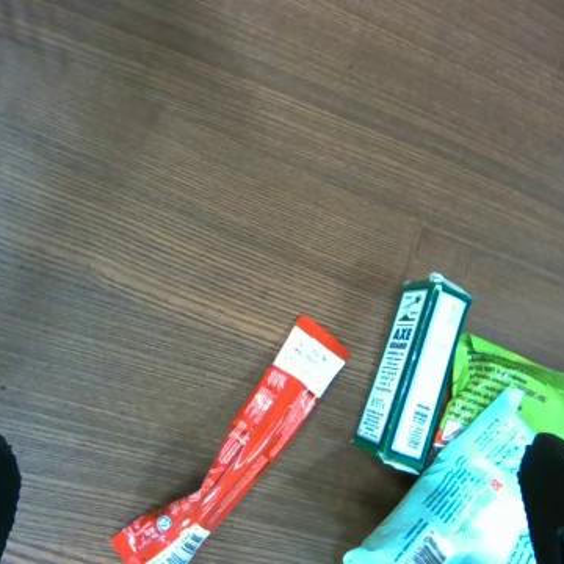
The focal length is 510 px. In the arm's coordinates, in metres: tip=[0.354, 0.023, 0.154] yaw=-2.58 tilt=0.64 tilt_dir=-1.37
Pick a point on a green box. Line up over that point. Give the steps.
Green box: at (401, 415)
Going straight down, the gripper lands at: (182, 393)
Gap right in the image ~ 0.103 m
Gap up in the image ~ -0.009 m
Image right, in the arm's axes = (cos(yaw), sin(yaw)) = (cos(-2.58), sin(-2.58)) = (-0.846, -0.533)
Image up, in the arm's axes = (-sin(yaw), cos(yaw)) = (0.533, -0.846)
Move = gap right * image right + gap up * image up = 0.103 * (-0.846, -0.533) + (-0.009) * (0.533, -0.846) = (-0.092, -0.047) m
Goal = tip + move = (0.354, 0.023) + (-0.092, -0.047) = (0.262, -0.024) m
Length of the move = sqrt((-0.092)**2 + (-0.047)**2) = 0.103 m
Lined up before moving (within 0.02 m)? 0.103 >= 0.02, so no
